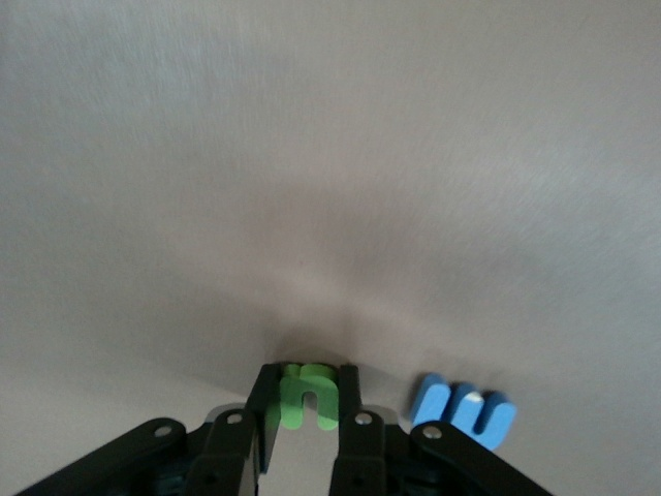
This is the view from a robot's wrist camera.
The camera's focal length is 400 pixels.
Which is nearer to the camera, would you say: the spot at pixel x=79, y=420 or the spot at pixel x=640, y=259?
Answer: spot at pixel x=640, y=259
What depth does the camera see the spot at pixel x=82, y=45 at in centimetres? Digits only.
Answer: 13.3
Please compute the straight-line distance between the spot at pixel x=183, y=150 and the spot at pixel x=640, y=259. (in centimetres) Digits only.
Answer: 17.1
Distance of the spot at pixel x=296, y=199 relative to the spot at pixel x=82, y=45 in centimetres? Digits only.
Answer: 8.8
